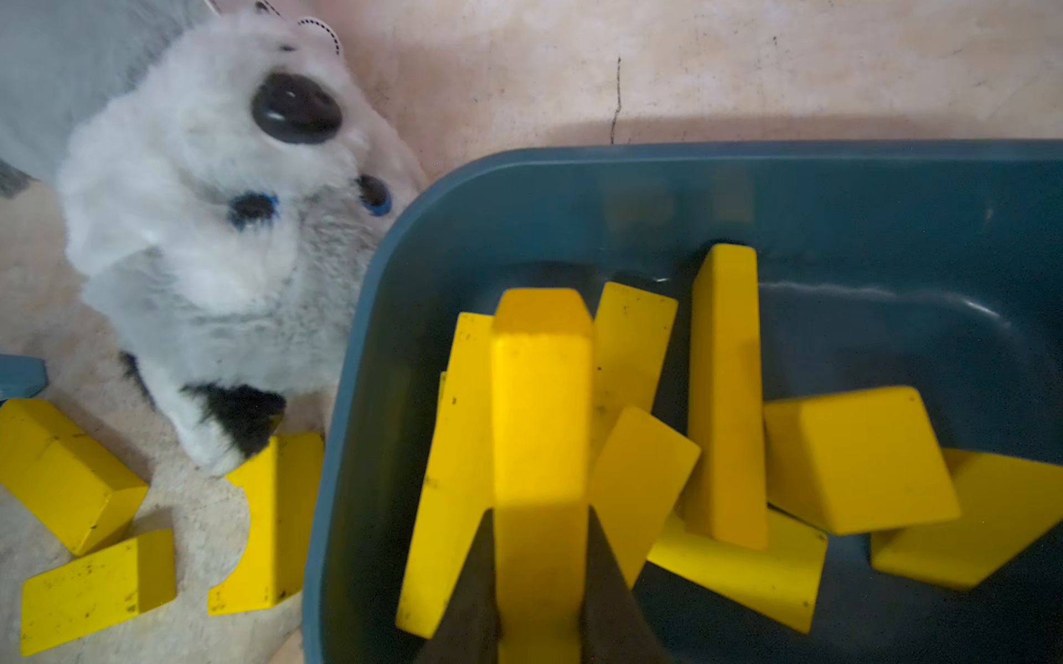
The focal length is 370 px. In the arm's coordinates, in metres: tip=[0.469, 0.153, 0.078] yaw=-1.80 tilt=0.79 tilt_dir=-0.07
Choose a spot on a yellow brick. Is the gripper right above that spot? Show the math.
Yellow brick: at (725, 503)
Where the gripper would land: (537, 538)
Gap right in the picture ≈ 0.051 m
Gap up in the picture ≈ 0.008 m
Picture right, in the arm's axes = (cos(yaw), sin(yaw)) = (cos(-1.80), sin(-1.80)) = (-0.227, -0.974)
Picture up, in the arm's axes = (-sin(yaw), cos(yaw)) = (0.974, -0.227)
Move = gap right × picture right + gap up × picture up = 0.051 × (-0.227, -0.974) + 0.008 × (0.974, -0.227) = (-0.004, -0.051) m
Target = tip + move = (0.469, 0.153) + (-0.004, -0.051) = (0.465, 0.102) m
Distance to move = √((-0.004)² + (-0.051)²) = 0.051 m
Lined up (within 0.02 m)? 0.051 ≥ 0.02, so no
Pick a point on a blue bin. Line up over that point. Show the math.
Blue bin: at (906, 240)
Where the gripper would land: (537, 538)
Gap right in the picture ≈ 0.122 m
Gap up in the picture ≈ 0.084 m
Picture right, in the arm's axes = (cos(yaw), sin(yaw)) = (cos(-1.80), sin(-1.80)) = (-0.227, -0.974)
Picture up, in the arm's axes = (-sin(yaw), cos(yaw)) = (0.974, -0.227)
Move = gap right × picture right + gap up × picture up = 0.122 × (-0.227, -0.974) + 0.084 × (0.974, -0.227) = (0.054, -0.138) m
Target = tip + move = (0.469, 0.153) + (0.054, -0.138) = (0.523, 0.015) m
Distance to move = √(0.054² + (-0.138)²) = 0.148 m
Lined up before the move (within 0.02 m)? 0.148 ≥ 0.02, so no
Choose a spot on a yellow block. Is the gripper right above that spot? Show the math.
Yellow block: at (105, 499)
Where the gripper would land: (537, 538)
Gap right in the picture ≈ -0.208 m
Gap up in the picture ≈ 0.000 m
Picture right, in the arm's axes = (cos(yaw), sin(yaw)) = (cos(-1.80), sin(-1.80)) = (-0.227, -0.974)
Picture up, in the arm's axes = (-sin(yaw), cos(yaw)) = (0.974, -0.227)
Move = gap right × picture right + gap up × picture up = -0.208 × (-0.227, -0.974) + 0.000 × (0.974, -0.227) = (0.047, 0.203) m
Target = tip + move = (0.469, 0.153) + (0.047, 0.203) = (0.516, 0.356) m
Distance to move = √(0.047² + 0.203²) = 0.208 m
Lined up (within 0.02 m)? 0.208 ≥ 0.02, so no
